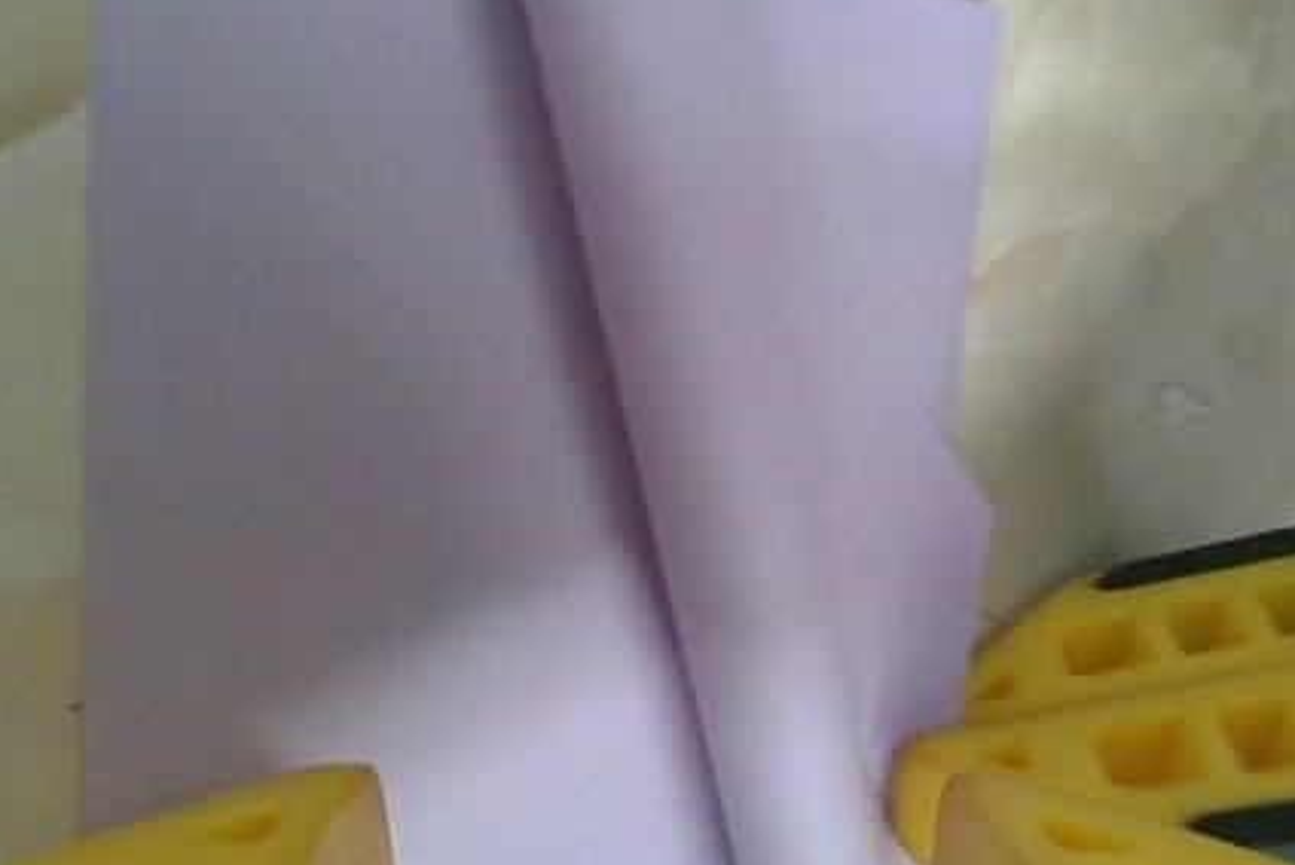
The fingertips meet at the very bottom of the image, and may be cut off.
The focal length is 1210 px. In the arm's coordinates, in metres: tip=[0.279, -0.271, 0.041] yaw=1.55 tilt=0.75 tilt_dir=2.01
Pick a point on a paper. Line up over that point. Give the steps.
Paper: at (377, 548)
Where the gripper would land: (493, 727)
Gap right in the image ≈ -0.011 m
Gap up in the image ≈ 0.020 m
Image right, in the arm's axes = (cos(yaw), sin(yaw)) = (cos(1.55), sin(1.55)) = (0.021, 1.000)
Image up, in the arm's axes = (-sin(yaw), cos(yaw)) = (-1.000, 0.021)
Move = gap right × image right + gap up × image up = -0.011 × (0.021, 1.000) + 0.020 × (-1.000, 0.021) = (-0.020, -0.011) m
New position = tip + move = (0.279, -0.271) + (-0.020, -0.011) = (0.259, -0.282) m
Length of the move = √((-0.020)² + (-0.011)²) = 0.023 m
Lined up already (within 0.02 m)? 0.023 ≥ 0.02, so no
